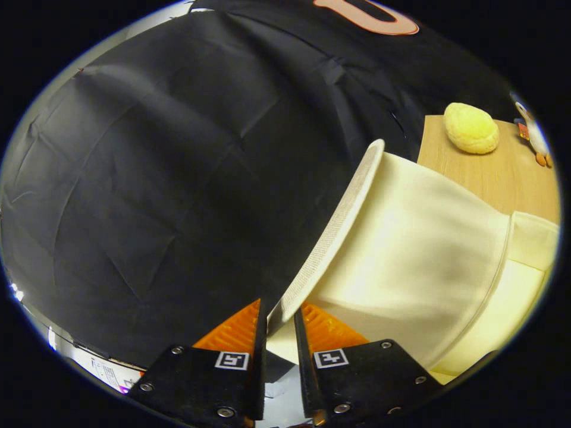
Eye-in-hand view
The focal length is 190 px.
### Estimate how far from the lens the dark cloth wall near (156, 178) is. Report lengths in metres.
0.448

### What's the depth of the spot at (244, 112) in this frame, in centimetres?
54.2

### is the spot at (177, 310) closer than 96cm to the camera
yes

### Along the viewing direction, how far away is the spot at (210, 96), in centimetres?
47.5

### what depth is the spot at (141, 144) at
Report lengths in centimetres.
40.5

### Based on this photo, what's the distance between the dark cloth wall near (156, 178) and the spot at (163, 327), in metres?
0.572

